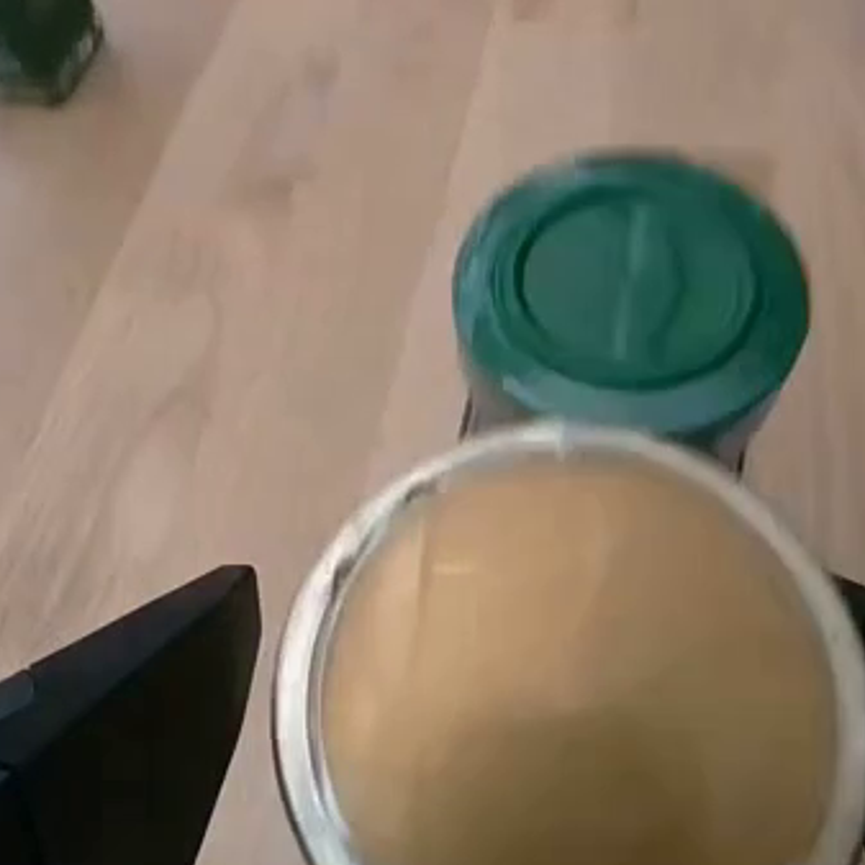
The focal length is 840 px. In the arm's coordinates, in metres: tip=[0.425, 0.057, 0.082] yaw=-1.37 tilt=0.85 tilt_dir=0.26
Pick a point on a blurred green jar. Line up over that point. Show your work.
Blurred green jar: at (630, 291)
Where the gripper would land: (514, 614)
Gap right in the picture ~ 0.016 m
Gap up in the picture ~ 0.033 m
Picture right, in the arm's axes = (cos(yaw), sin(yaw)) = (cos(-1.37), sin(-1.37)) = (0.199, -0.980)
Picture up, in the arm's axes = (-sin(yaw), cos(yaw)) = (0.980, 0.199)
Move = gap right * picture right + gap up * picture up = 0.016 * (0.199, -0.980) + 0.033 * (0.980, 0.199) = (0.036, -0.009) m
Goal = tip + move = (0.425, 0.057) + (0.036, -0.009) = (0.461, 0.048) m
Distance to move = sqrt(0.036**2 + (-0.009)**2) = 0.037 m
Lined up before the move (within 0.02 m)? 0.037 >= 0.02, so no
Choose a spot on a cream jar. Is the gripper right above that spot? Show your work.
Cream jar: at (573, 681)
Where the gripper would land: (514, 614)
Gap right in the picture ~ 0.005 m
Gap up in the picture ~ -0.014 m
Picture right, in the arm's axes = (cos(yaw), sin(yaw)) = (cos(-1.37), sin(-1.37)) = (0.199, -0.980)
Picture up, in the arm's axes = (-sin(yaw), cos(yaw)) = (0.980, 0.199)
Move = gap right * picture right + gap up * picture up = 0.005 * (0.199, -0.980) + (-0.014) * (0.980, 0.199) = (-0.013, -0.008) m
Goal = tip + move = (0.425, 0.057) + (-0.013, -0.008) = (0.412, 0.049) m
Distance to move = sqrt((-0.013)**2 + (-0.008)**2) = 0.015 m
Lined up (within 0.02 m)? 0.015 < 0.02, so yes
